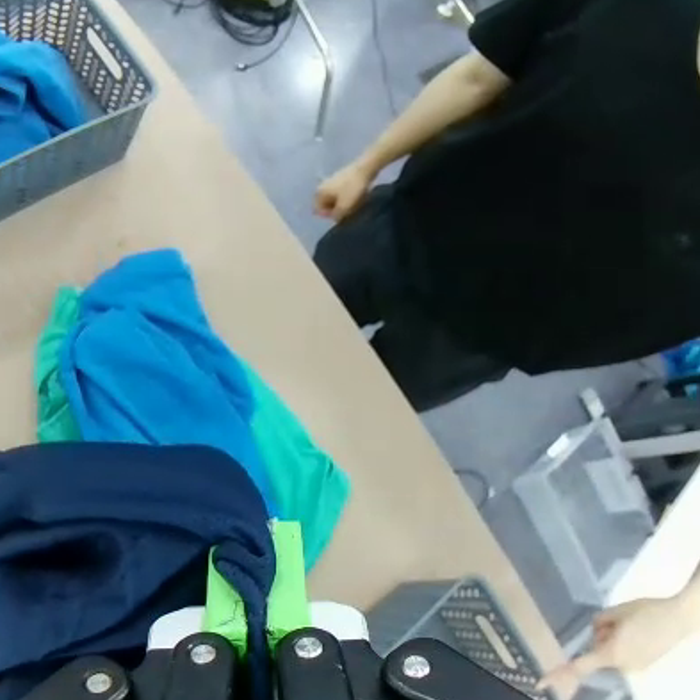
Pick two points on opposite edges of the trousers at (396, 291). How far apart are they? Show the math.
Actual size: about 31.4 cm
Opposite edges: (348, 218), (464, 393)
Size in the image = sqrt((464 - 348)^2 + (393 - 218)^2) = 210 px
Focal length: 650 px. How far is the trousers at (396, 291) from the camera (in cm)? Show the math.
Depth = focal length * actual size / size in the image = 650 * 31.4 / 210 = 97.2 cm
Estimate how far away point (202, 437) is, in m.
0.633
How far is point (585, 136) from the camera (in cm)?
54.1
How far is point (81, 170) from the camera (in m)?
0.656
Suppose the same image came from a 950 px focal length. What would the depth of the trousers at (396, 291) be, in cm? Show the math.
Depth = focal length * actual size / size in the image = 950 * 31.4 / 210 = 142.0 cm
